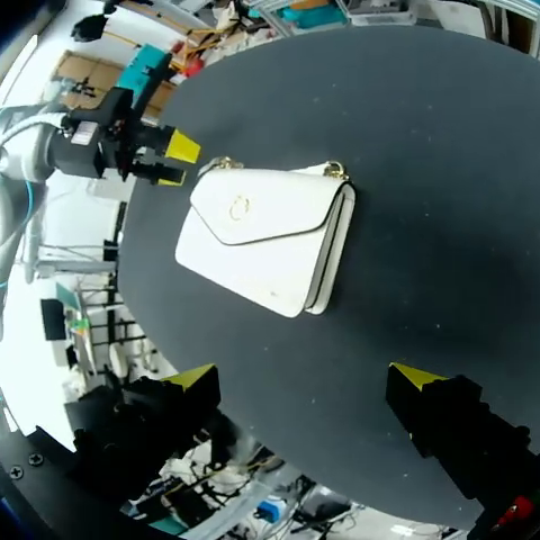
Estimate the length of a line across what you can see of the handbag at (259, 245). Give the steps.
True span ≈ 13.1 cm
Edges: (246, 297), (280, 171)
Span in pixels = √((280 − 246)² + (297 − 171)²) = 131 px
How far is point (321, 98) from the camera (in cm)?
25.1
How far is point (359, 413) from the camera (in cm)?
22.9
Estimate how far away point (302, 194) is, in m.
0.204
